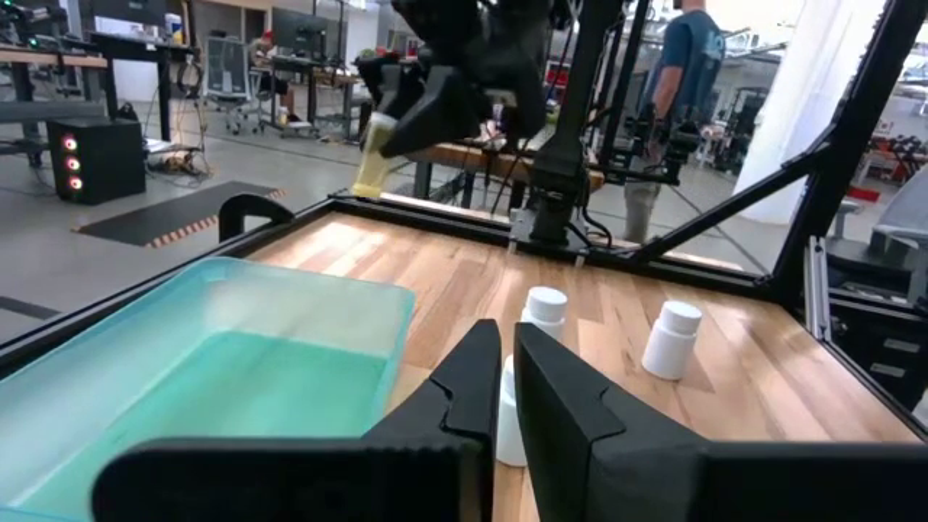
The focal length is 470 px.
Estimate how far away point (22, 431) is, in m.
0.259
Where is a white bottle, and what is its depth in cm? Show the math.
Pixel: (672, 341)
Endpoints: (660, 377), (685, 303)
Size in pixels = √((685 − 660)² + (377 − 303)²) = 78 px
Real size ≈ 7.9 cm
Depth = focal length × real size ÷ size in pixels = 470 × 7.9 ÷ 78 = 47.6 cm
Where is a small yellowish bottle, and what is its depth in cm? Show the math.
Pixel: (374, 166)
Endpoints: (366, 196), (386, 114)
Size in pixels = √((386 − 366)² + (196 − 114)²) = 84 px
Real size ≈ 6.4 cm
Depth = focal length × real size ÷ size in pixels = 470 × 6.4 ÷ 84 = 35.8 cm
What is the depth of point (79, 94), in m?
3.260
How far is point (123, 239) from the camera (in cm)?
255.1
